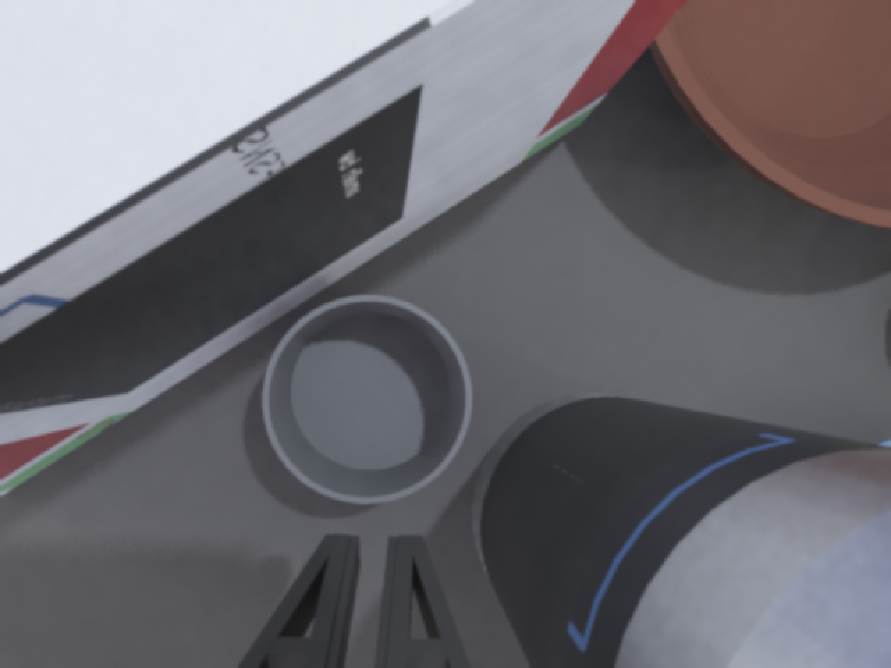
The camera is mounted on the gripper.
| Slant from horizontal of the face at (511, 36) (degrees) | 90 |
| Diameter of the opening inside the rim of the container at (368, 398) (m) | 0.044 |
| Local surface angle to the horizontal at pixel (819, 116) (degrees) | 0 |
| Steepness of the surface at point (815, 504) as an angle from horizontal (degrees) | 90 |
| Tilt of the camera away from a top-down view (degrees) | 6 |
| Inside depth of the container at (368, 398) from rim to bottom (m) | 0.028 |
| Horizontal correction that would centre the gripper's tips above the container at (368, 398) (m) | 0.024 |
